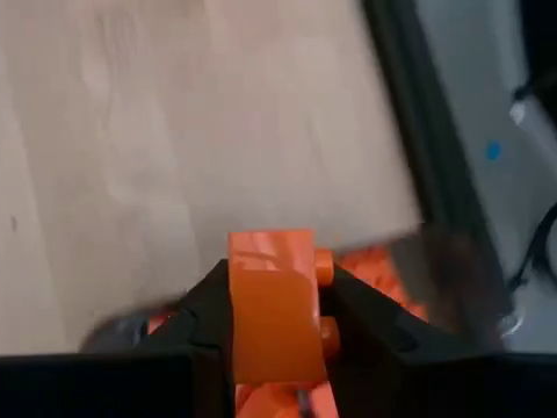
does the orange block near (x=270, y=261) exceed 18 centimeters in distance from the camera
Answer: Nope.
From where this photo was taken, how far away is pixel (x=223, y=221)?
Answer: About 24.9 centimeters.
depth from camera for pixel (x=204, y=208)
Answer: About 24.7 centimeters.
I'd like the distance from the camera to pixel (x=211, y=152).
Answer: About 25.2 centimeters.
What's the as-the-crow-flies distance from pixel (x=4, y=280) to the orange block near (x=270, y=261)?
Answer: About 22.2 centimeters.
Is the distance from the camera to pixel (x=330, y=184) smaller than the distance from the camera to pixel (x=188, y=336)?
Answer: Nope.
